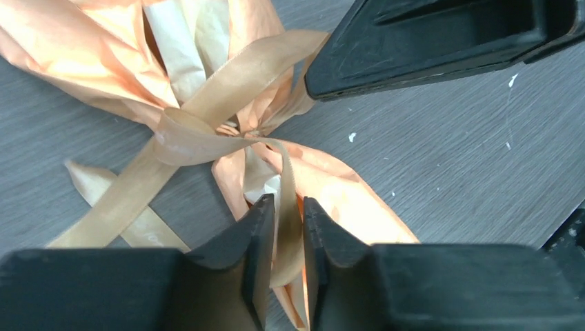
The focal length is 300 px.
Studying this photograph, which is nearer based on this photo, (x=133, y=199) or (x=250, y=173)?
(x=250, y=173)

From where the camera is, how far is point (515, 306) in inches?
1.20

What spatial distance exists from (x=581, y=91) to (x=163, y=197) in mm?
504

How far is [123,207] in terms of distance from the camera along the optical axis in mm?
204

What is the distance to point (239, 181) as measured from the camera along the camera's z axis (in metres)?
0.18

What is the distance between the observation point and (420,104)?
11.90 inches

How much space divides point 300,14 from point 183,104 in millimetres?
183

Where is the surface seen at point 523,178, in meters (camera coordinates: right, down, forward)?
(0.245, 0.013, 0.312)

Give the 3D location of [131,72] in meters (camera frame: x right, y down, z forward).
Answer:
(-0.085, -0.049, 0.155)

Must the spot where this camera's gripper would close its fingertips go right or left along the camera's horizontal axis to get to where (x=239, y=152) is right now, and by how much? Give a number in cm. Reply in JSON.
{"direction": "left", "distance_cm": 3.0}

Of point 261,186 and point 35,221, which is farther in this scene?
point 35,221

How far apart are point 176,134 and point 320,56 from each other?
0.296 feet

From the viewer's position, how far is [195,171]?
8.96 inches

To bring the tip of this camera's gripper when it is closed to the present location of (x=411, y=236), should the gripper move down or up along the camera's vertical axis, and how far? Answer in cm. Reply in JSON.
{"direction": "down", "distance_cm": 2.5}

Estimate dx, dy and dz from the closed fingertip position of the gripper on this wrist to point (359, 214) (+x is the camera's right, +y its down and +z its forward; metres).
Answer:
(0.043, 0.010, 0.025)

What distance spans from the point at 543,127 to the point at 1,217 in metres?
0.51

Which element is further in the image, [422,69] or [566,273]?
[566,273]

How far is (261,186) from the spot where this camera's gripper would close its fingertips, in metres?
0.03

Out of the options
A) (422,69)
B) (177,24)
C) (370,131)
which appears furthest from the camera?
(370,131)

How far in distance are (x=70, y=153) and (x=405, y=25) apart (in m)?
0.23

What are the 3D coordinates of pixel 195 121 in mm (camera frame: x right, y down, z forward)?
(-55, -25, 168)

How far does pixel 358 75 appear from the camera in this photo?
4.75 inches

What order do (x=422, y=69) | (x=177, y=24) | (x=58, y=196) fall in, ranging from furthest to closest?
(x=58, y=196)
(x=177, y=24)
(x=422, y=69)

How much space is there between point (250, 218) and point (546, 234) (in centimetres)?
33.7

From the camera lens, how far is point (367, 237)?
173mm

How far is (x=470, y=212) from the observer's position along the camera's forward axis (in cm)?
28.3

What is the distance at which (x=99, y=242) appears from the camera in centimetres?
19.8
